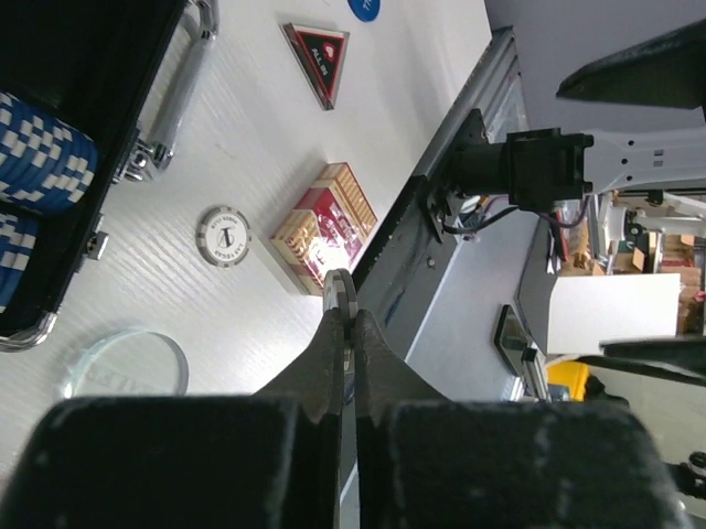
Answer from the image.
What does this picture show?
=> A dark gripper holds a thin round chip over a white table with an open case of blue and white chips, a red and tan box, a triangular "ALL IN" marker and a clear disc.
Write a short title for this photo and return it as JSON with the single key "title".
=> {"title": "Robot Gripper Above a Poker Set"}
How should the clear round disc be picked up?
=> Grip it gently by its edges so it doesn't get scratched or slip.
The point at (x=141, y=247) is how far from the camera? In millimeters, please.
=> 241
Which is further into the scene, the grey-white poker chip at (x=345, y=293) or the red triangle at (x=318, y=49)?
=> red triangle
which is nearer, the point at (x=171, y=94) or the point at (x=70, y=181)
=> point at (x=70, y=181)
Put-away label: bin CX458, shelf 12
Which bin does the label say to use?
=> The label says to use bin CX458.
